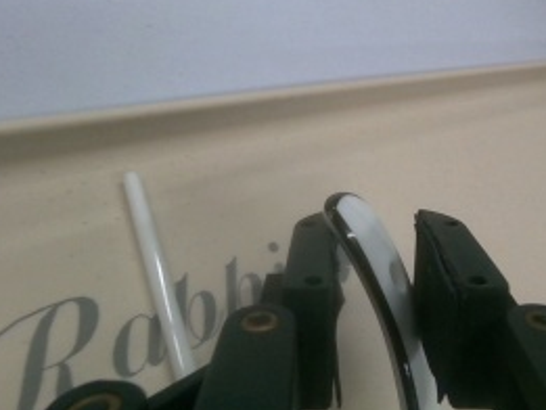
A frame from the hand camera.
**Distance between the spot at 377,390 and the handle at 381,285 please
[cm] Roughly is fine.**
It comes to 5 centimetres.

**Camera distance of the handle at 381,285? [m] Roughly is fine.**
Approximately 0.09 metres.

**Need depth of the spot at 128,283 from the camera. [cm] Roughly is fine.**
Somewhere near 11 centimetres.

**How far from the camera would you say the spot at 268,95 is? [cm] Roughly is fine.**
14 centimetres from the camera.

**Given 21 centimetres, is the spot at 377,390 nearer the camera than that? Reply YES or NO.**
YES

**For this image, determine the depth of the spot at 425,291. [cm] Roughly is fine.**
Depth: 9 centimetres.

